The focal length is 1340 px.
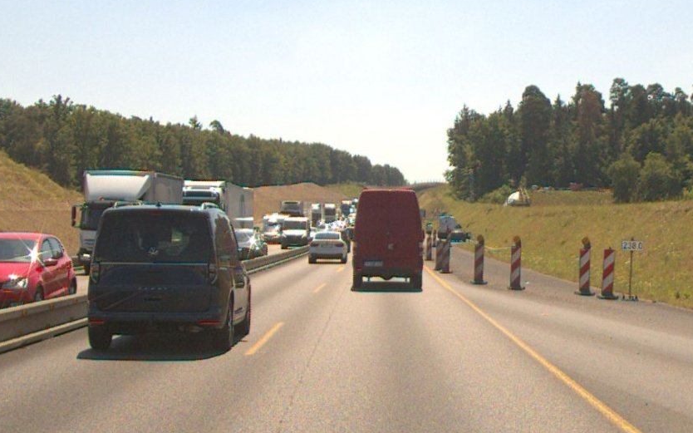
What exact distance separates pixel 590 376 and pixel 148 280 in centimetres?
533

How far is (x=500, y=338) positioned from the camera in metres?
19.4

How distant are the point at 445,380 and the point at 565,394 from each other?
5.07 feet

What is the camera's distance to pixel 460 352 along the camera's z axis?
1726 centimetres

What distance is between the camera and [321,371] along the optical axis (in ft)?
48.9

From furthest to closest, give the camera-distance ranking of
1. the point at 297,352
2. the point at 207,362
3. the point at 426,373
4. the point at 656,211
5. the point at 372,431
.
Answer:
the point at 656,211, the point at 297,352, the point at 207,362, the point at 426,373, the point at 372,431

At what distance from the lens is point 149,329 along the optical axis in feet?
51.9

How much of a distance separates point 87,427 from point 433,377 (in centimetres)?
472

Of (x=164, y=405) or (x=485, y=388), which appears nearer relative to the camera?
(x=164, y=405)

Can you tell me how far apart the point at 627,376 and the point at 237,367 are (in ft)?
14.3

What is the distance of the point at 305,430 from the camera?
10443mm

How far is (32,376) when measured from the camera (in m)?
14.2

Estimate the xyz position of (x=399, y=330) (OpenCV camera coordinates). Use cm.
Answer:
(84, 171, 2110)

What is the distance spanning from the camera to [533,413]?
1138cm

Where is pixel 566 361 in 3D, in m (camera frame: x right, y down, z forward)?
(2.65, 1.67, 16.08)

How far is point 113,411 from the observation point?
37.6ft

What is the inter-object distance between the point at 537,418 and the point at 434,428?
3.28 ft

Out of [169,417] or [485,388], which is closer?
[169,417]

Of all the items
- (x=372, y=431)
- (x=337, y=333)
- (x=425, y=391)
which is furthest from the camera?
(x=337, y=333)

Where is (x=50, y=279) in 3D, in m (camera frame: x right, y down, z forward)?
(-4.99, 1.02, 22.91)

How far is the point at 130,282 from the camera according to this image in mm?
15975

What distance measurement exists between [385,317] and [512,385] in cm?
1059

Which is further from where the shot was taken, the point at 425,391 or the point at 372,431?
the point at 425,391
